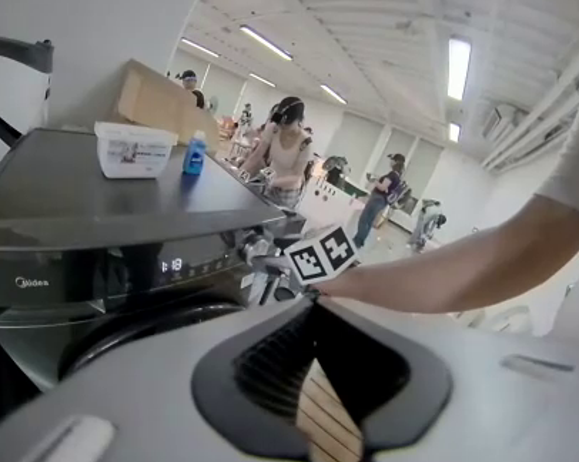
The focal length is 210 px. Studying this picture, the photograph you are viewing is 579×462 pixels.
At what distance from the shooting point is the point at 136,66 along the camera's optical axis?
3.135 ft

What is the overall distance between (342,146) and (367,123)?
29.32 inches

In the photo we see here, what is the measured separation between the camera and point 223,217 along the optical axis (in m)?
0.416

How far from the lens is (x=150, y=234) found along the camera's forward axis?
0.952ft

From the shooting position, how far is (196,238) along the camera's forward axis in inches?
13.48

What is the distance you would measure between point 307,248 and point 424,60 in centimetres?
316.3

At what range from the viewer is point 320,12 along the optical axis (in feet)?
6.069

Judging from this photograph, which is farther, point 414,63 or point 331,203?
point 331,203

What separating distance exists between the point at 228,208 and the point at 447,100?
3.923m

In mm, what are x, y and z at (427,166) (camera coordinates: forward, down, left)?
(3764, -1268, -2828)

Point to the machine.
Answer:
[103,217]

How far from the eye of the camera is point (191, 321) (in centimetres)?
38.5

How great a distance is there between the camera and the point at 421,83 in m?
2.486

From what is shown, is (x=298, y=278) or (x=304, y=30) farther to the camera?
(x=304, y=30)

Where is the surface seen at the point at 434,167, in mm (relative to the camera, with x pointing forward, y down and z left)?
(3697, -1223, -2956)

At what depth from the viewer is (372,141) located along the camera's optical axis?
4.075m

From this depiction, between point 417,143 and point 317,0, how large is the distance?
130.10 inches

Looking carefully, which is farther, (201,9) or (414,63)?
(201,9)
